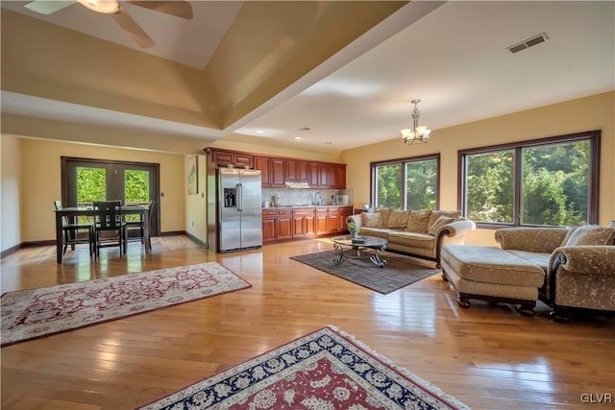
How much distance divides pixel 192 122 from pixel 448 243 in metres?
4.65

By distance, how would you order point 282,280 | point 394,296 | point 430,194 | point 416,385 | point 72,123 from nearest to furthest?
point 416,385, point 394,296, point 282,280, point 72,123, point 430,194

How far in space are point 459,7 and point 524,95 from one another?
8.22 feet

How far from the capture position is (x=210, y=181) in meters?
4.95

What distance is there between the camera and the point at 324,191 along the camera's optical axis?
24.2 feet

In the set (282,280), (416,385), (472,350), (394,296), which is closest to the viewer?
(416,385)

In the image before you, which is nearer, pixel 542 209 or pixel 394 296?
pixel 394 296

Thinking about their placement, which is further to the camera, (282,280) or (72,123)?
(72,123)

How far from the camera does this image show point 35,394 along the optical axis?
53.9 inches

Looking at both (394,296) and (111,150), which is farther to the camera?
(111,150)

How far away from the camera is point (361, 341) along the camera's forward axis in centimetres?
186

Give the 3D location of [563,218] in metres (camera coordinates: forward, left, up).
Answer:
(3.68, -4.00, -0.21)

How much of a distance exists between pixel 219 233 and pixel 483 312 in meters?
4.32

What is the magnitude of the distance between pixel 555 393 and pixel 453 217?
3232 millimetres

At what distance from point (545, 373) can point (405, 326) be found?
0.87m

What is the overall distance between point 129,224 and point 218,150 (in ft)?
7.80

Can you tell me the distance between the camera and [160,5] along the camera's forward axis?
6.43ft

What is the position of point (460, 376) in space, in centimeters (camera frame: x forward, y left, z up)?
(149, -97, -109)

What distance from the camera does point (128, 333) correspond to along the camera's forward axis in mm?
1988

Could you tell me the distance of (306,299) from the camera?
266cm

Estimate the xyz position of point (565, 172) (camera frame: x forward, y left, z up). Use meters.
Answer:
(3.69, -4.04, 0.51)

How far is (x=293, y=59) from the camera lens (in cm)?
248

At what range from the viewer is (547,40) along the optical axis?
7.21 ft
